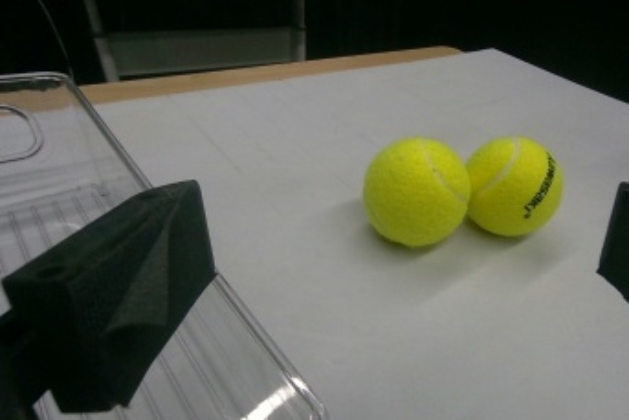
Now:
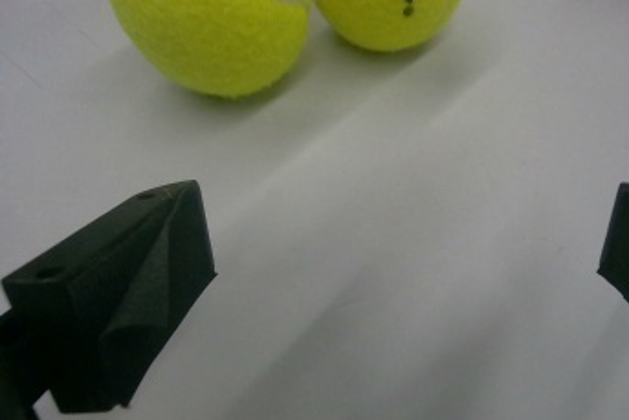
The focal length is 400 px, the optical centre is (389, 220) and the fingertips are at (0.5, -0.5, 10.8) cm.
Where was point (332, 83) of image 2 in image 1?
[464, 249]
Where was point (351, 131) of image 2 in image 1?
[479, 281]
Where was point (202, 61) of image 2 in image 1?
[399, 219]
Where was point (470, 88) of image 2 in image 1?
[557, 267]
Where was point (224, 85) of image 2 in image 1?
[407, 237]
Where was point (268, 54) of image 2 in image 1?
[439, 223]
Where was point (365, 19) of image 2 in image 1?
[499, 216]
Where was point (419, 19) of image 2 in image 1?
[531, 220]
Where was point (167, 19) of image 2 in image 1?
[384, 189]
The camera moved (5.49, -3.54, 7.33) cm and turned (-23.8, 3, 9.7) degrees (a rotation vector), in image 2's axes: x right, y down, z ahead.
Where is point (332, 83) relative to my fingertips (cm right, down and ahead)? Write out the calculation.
In image 1: (464, 249)
Lens distortion: small
With the camera's turn undone = (464, 249) rotated by (23.8, -3, -9.7) degrees = (436, 66)
Shift in x = 436 - 332 = 104 px
Pixels from centre = 436 - 389 = 47 px
Depth = (focal length · move right - pixels from centre · move ahead) / shift = (400 · 5.49 - 47 · 7.33) / 104 = (2196 - 344.51) / 104 = 1851.49 / 104 = 17.8 cm
Right of the camera = (x - centre x) · depth / focal length = (332 - 389) · 17.8 / 400 = -2.5 cm
Down from the camera = (y - centre y) · depth / focal length = (83 - 220) · 17.8 / 400 = -6.1 cm
Offset = (right, down, depth) - fingertips = (-2.5, -6.1, 17.8) - (0.5, -0.5, 10.8) = (-3.0, -5.6, 7.0) cm
Between the fingers? no
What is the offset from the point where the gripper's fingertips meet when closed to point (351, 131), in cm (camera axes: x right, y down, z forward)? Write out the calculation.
In image 1: (479, 281)
Lens distortion: small
With the camera's turn undone = (479, 281) rotated by (23.8, -3, -9.7) degrees = (454, 98)
Shift in x = 454 - 351 = 103 px
Pixels from centre = 454 - 389 = 65 px
Depth = (focal length · move right - pixels from centre · move ahead) / shift = (400 · 5.49 - 65 · 7.33) / 103 = (2196 - 476.45) / 103 = 1719.55 / 103 = 16.7 cm
Right of the camera = (x - centre x) · depth / focal length = (351 - 389) · 16.7 / 400 = -1.6 cm
Down from the camera = (y - centre y) · depth / focal length = (131 - 220) · 16.7 / 400 = -3.7 cm
Offset = (right, down, depth) - fingertips = (-1.6, -3.7, 16.7) - (0.5, -0.5, 10.8) = (-2.1, -3.2, 5.9) cm
Between the fingers? no
